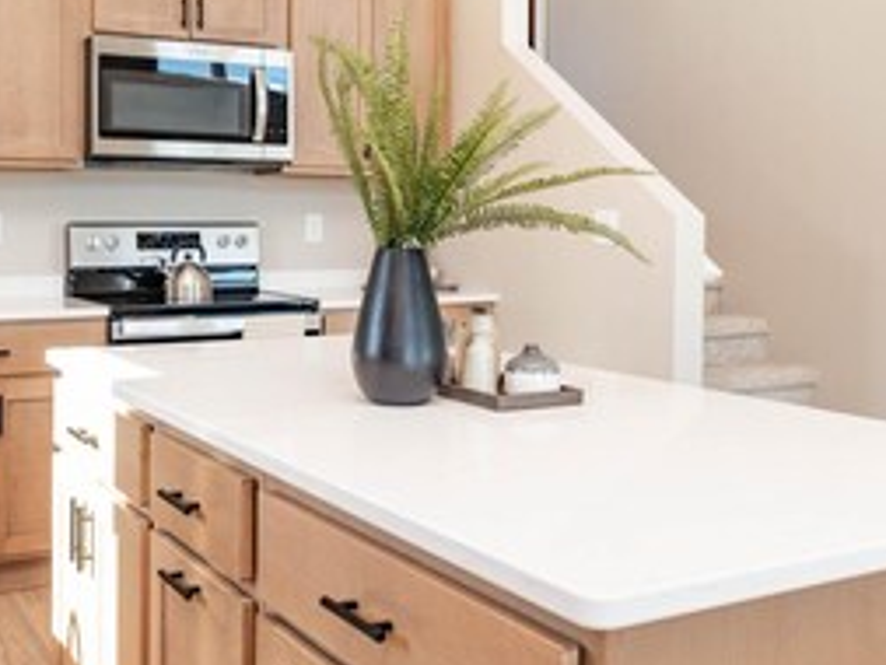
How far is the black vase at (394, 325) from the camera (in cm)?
184.2
